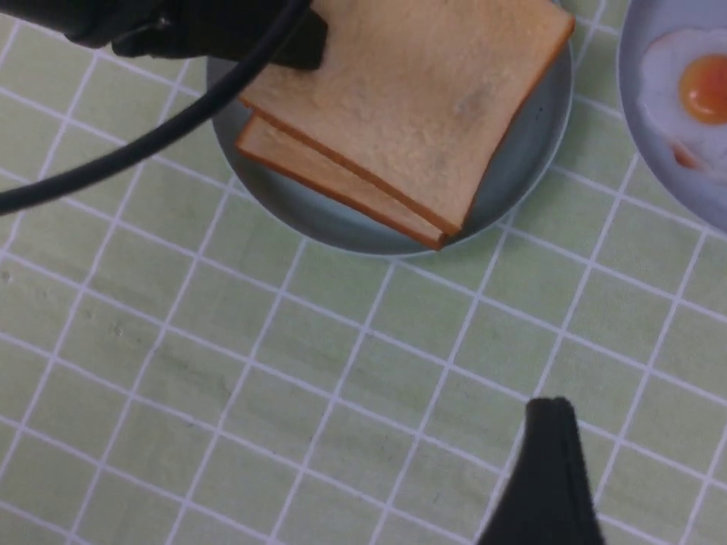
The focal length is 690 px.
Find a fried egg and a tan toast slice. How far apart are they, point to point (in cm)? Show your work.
Fried egg: at (710, 104), depth ≈ 35.5 cm
Tan toast slice: at (263, 144), depth ≈ 34.3 cm
Gap in the image plane ≈ 22.8 cm
Depth gap = 35.5 - 34.3 = 1.2 cm
Total distance = √(gap in the image plane² + depth gap²) = √(22.8² + 1.2²) = 22.8 cm
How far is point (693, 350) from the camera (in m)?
0.36
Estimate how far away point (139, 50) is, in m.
0.25
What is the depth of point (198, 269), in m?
0.37
